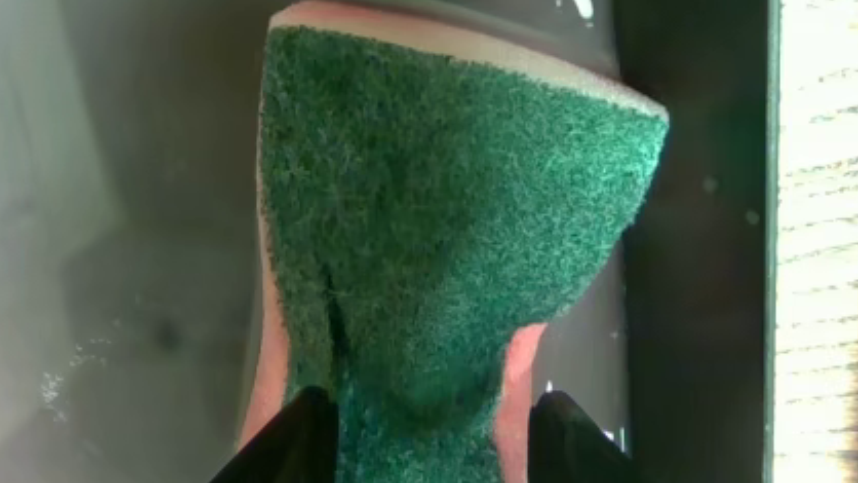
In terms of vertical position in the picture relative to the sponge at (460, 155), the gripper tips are further down.
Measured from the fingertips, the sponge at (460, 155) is 4.0 centimeters away.
